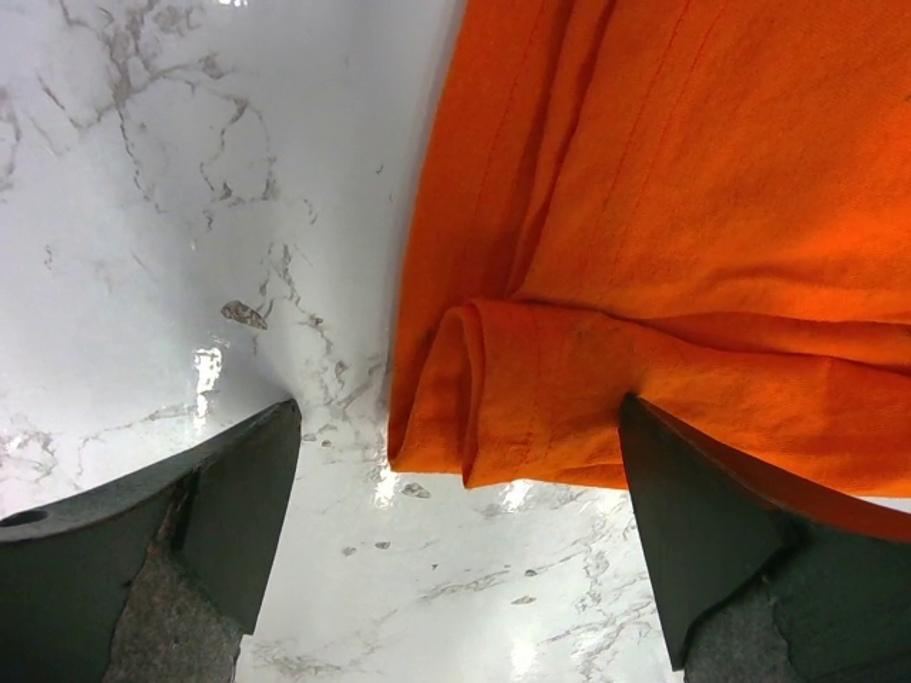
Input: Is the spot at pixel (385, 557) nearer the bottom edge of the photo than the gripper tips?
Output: Yes.
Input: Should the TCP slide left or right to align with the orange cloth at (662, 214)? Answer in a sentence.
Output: To bring the tool in line with the orange cloth at (662, 214), nudge it right.
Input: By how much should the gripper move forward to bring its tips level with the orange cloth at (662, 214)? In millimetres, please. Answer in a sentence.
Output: The remaining forward travel before the fingers are even with the orange cloth at (662, 214) is 18 millimetres.
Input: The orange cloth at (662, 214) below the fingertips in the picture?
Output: No.
